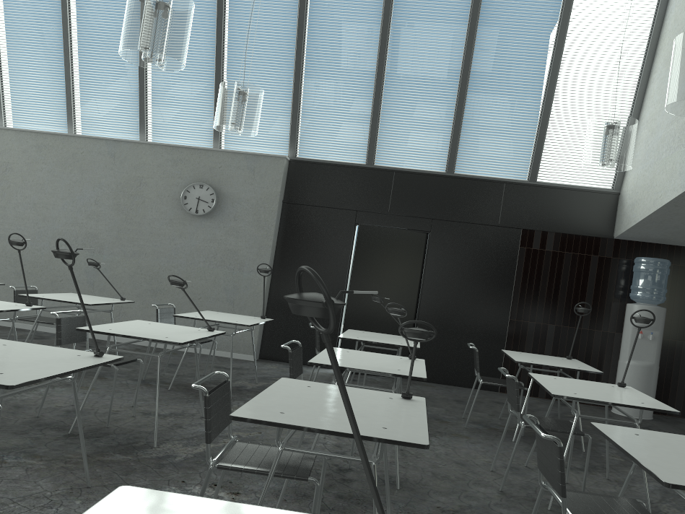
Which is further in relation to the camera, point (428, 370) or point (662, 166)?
point (428, 370)

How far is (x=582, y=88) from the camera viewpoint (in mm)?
7322

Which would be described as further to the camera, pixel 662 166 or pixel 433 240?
pixel 433 240

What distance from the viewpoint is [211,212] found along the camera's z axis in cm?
793

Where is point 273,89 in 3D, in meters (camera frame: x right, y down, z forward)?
(-0.84, -2.06, 7.88)

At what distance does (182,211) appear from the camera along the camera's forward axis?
796 cm

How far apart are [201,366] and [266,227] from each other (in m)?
1.87

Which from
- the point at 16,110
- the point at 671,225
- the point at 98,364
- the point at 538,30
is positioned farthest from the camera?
the point at 16,110

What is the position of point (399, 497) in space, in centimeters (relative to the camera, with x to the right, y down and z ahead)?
(32, 134, 357)

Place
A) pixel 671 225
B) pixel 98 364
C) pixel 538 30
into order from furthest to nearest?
pixel 538 30 → pixel 671 225 → pixel 98 364

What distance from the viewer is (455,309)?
25.4ft

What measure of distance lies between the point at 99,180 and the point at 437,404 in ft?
16.5

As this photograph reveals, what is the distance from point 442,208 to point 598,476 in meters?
3.99

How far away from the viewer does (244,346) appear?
25.6ft

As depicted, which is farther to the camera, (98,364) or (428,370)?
(428,370)

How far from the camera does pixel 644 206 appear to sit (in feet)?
21.9

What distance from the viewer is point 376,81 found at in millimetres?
7645

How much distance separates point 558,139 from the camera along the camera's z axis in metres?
7.55

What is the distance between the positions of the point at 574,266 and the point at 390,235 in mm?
2220

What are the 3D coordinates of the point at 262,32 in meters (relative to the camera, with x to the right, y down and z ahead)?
(-0.97, -2.71, 7.74)

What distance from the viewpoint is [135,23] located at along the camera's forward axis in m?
3.48

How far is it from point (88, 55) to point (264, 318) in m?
4.40

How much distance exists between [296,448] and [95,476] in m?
1.53
